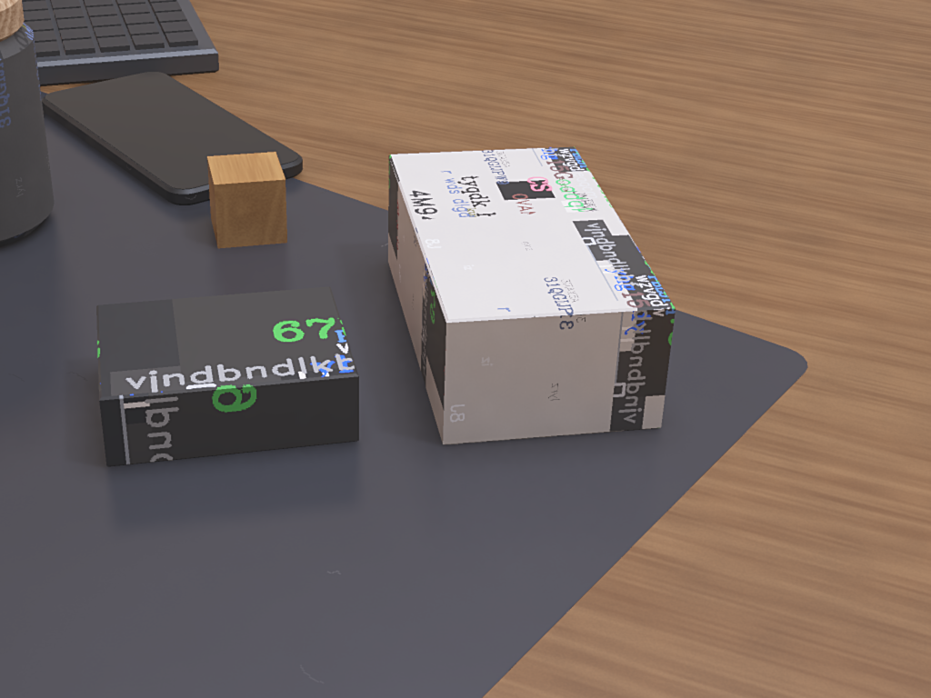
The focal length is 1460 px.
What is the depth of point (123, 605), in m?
0.436
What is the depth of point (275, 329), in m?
0.524
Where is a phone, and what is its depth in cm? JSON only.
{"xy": [161, 132], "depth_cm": 72.8}
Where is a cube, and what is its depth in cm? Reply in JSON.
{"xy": [247, 199], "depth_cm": 63.1}
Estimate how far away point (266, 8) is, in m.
0.930
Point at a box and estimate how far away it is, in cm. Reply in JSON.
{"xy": [525, 296], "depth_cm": 50.4}
